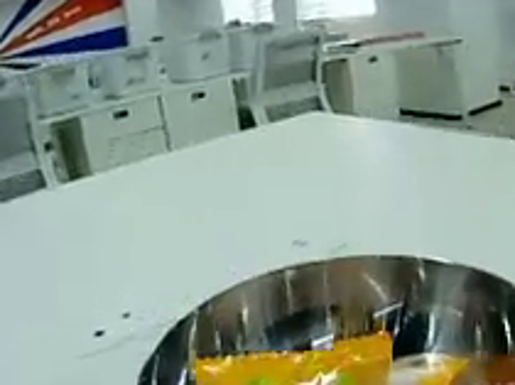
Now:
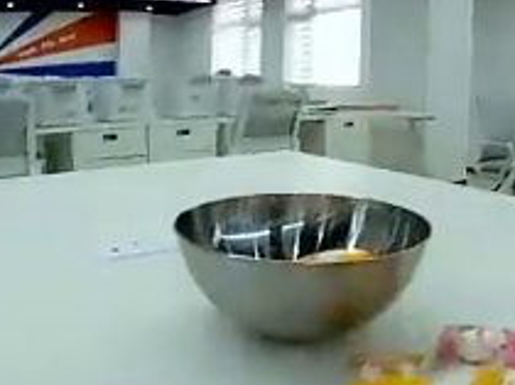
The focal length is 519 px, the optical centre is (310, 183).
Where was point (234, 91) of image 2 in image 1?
[246, 43]
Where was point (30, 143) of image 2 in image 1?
[36, 137]
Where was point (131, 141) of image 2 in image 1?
[144, 114]
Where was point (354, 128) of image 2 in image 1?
[379, 63]
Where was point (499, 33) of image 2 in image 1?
out of view
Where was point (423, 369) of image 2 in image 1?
out of view
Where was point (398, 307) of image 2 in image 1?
out of view
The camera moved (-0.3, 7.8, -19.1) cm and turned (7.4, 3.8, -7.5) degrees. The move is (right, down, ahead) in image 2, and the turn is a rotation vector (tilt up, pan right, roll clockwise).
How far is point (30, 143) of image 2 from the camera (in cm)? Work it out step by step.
Same point in image 1: (36, 137)
Lens distortion: too large to triangulate
Depth by eye ≈ 212.4 cm
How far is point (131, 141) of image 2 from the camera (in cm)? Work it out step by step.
Same point in image 1: (144, 114)
Lens distortion: too large to triangulate
Depth by eye ≈ 249.2 cm
